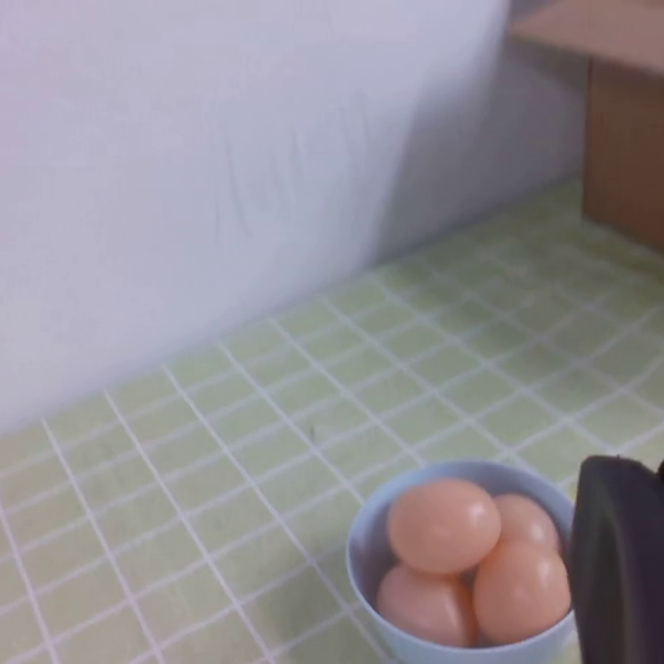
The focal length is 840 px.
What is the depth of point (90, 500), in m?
0.564
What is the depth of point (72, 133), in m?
0.567
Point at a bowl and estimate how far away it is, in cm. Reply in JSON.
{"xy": [370, 556], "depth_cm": 43.8}
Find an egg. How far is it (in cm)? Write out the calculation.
Location: (443, 524)
Endpoints: (388, 526), (500, 526)
Size in pixels = 500 - 388 = 112 px
Actual size ≈ 5.2 cm
Depth = focal length * actual size / size in pixels = 840 * 5.2 / 112 = 39.0 cm
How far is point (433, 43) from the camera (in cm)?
69.1
